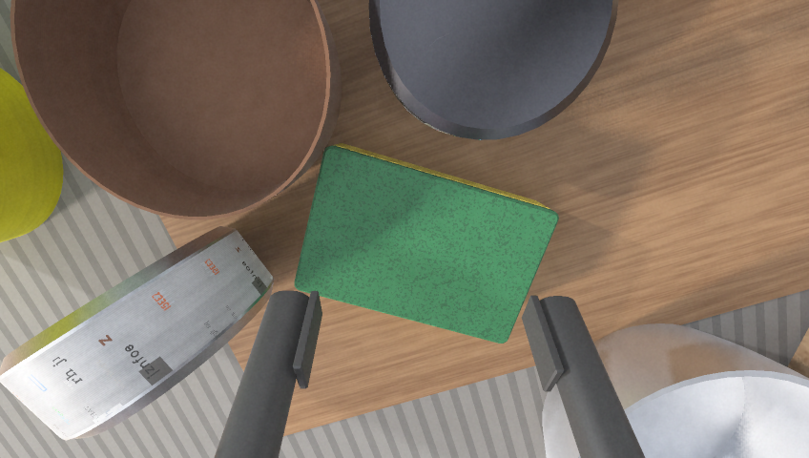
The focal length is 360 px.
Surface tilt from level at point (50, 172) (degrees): 88
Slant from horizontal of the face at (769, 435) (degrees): 77
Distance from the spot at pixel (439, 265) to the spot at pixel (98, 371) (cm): 11.7
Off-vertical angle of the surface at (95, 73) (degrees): 6
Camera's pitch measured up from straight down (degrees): 16
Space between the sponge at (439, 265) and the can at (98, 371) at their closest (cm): 0.8
